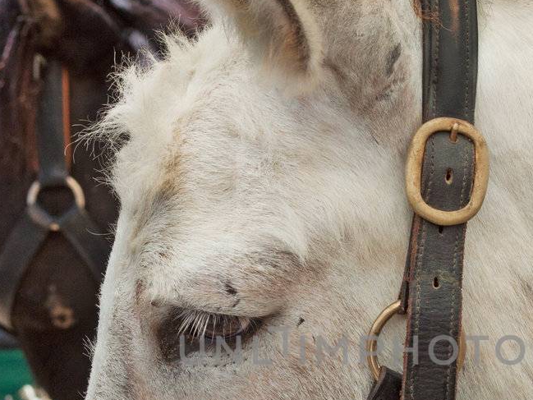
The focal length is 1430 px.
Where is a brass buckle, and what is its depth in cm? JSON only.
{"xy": [418, 165], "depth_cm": 72.0}
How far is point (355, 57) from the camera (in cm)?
72.6
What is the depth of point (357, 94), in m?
0.73
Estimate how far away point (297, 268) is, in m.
0.72
